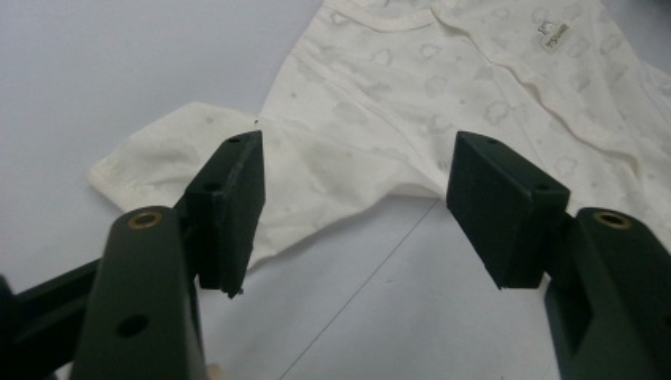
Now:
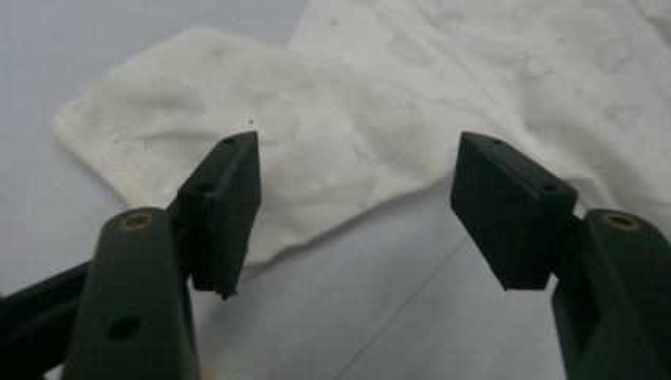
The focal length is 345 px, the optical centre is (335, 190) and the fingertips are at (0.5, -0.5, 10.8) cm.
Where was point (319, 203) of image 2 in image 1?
[285, 225]
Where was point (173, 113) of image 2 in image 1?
[176, 164]
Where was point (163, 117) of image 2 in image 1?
[169, 168]
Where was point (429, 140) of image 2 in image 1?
[363, 178]
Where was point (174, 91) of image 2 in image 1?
[178, 148]
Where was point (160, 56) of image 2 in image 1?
[167, 123]
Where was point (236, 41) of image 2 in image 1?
[223, 112]
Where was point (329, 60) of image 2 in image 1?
[291, 123]
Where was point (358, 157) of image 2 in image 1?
[313, 192]
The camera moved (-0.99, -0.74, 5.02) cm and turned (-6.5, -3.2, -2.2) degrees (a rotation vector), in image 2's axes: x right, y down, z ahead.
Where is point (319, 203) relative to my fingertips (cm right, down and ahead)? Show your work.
Same point in image 1: (285, 225)
Lens distortion: small
With the camera's turn undone = (285, 225) rotated by (6.5, 3.2, 2.2) degrees = (304, 184)
Parallax in y = 184 - 203 = -19 px
Pixels from centre = 184 - 190 = -6 px
Depth = (focal length × move down - pixels from centre × move ahead) / parallax = (345 × (-0.74) - (-6) × 5.02) / (-19) = (-255.3 - (-30.12)) / (-19) = -225.18 / (-19) = 11.9 cm
Right of the camera = (x - centre x) × depth / focal length = (319 - 335) × 11.9 / 345 = -0.6 cm
Down from the camera = (y - centre y) × depth / focal length = (203 - 190) × 11.9 / 345 = 0.4 cm
From the fingertips = (right, down, depth) - fingertips = (-0.6, 0.4, 11.9) - (0.5, -0.5, 10.8) = (-1.1, 0.9, 1.1) cm
Is that point where the fingertips would close? maybe
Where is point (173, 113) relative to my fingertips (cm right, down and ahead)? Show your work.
Same point in image 1: (176, 164)
Lens distortion: small
With the camera's turn undone = (176, 164) rotated by (6.5, 3.2, 2.2) degrees = (198, 120)
Parallax in x = 198 - 173 = 25 px
Pixels from centre = 198 - 335 = -137 px
Depth = (focal length × move right - pixels from centre × move ahead) / parallax = (345 × (-0.99) - (-137) × 5.02) / 25 = (-341.55 - (-687.74)) / 25 = 346.19 / 25 = 13.8 cm
Right of the camera = (x - centre x) × depth / focal length = (173 - 335) × 13.8 / 345 = -6.5 cm
Down from the camera = (y - centre y) × depth / focal length = (113 - 190) × 13.8 / 345 = -3.1 cm
From the fingertips = (right, down, depth) - fingertips = (-6.5, -3.1, 13.8) - (0.5, -0.5, 10.8) = (-7.0, -2.6, 3.0) cm
Is that point where the fingertips would close? no
